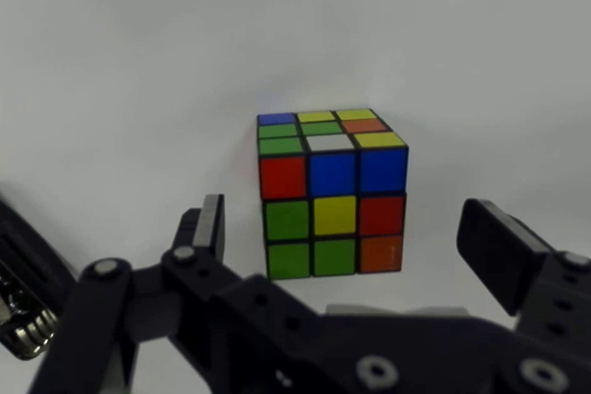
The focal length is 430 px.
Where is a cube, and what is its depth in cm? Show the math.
Position in the image: (331, 151)
Edges: (261, 196), (405, 188)
Size in pixels = √((405 − 261)² + (196 − 188)²) = 144 px
Actual size ≈ 5.2 cm
Distance = focal length × actual size ÷ size in pixels = 430 × 5.2 ÷ 144 = 15.5 cm
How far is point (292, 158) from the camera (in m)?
0.151
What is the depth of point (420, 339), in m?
0.083
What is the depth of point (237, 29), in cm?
18.4
